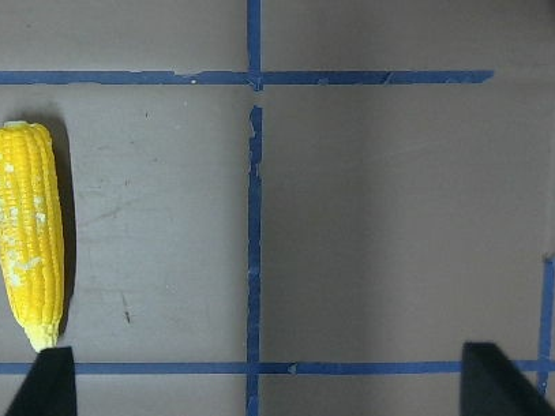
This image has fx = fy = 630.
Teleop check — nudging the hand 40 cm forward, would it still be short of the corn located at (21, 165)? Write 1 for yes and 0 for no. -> 0
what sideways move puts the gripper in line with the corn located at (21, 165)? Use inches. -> Just about 6 in left.
